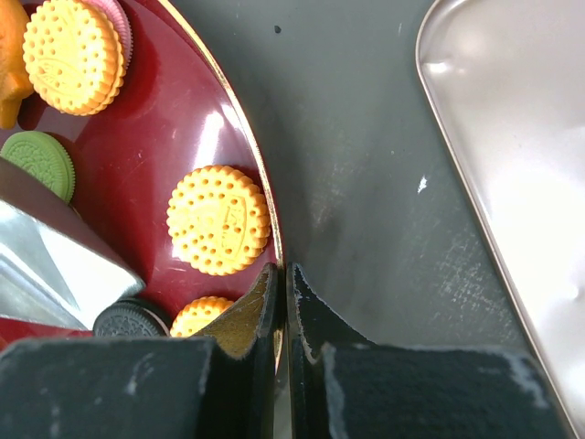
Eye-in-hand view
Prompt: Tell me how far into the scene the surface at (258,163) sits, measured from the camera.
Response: Estimated at 13.7 cm.

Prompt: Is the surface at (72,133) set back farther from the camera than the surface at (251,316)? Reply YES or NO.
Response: YES

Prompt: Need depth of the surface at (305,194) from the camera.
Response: It's 15.1 cm away.

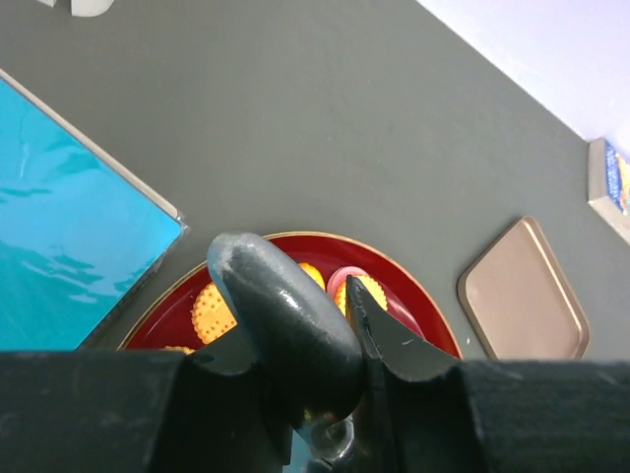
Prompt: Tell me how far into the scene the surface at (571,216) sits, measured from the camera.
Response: Estimated at 56.5 cm.

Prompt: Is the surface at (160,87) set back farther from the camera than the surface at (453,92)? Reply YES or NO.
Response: NO

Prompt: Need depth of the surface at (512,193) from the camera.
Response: It's 49.4 cm away.

